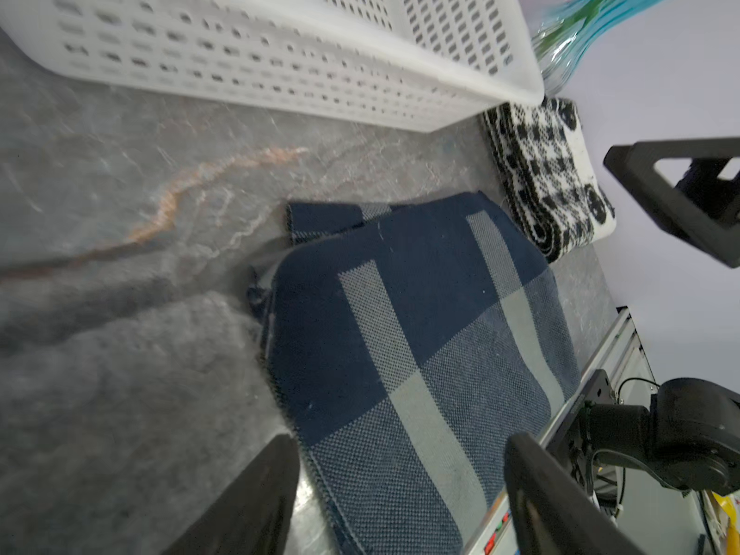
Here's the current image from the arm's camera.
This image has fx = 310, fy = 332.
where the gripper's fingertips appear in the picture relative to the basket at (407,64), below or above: Below
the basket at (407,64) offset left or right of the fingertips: Right: 0.6 cm
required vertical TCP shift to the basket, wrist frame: Up: 10.5 cm
